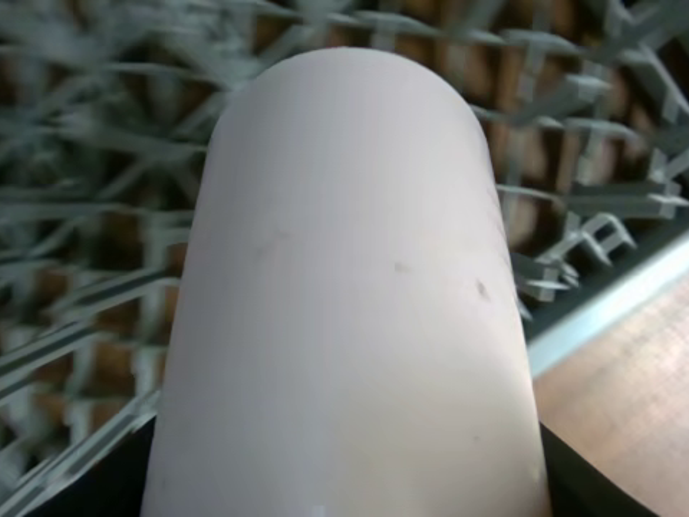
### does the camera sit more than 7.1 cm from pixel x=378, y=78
yes

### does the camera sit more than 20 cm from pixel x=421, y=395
no

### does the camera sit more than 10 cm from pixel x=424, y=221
no

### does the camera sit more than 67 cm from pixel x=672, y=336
no

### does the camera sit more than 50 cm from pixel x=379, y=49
no

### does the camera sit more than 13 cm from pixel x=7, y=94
yes

